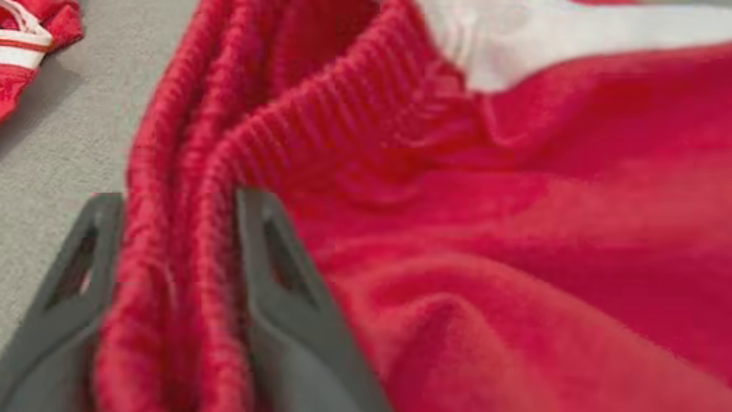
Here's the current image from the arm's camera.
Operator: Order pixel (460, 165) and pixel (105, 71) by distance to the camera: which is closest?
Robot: pixel (460, 165)
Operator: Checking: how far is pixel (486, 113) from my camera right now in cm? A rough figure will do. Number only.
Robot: 14
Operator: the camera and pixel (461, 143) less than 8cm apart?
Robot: no
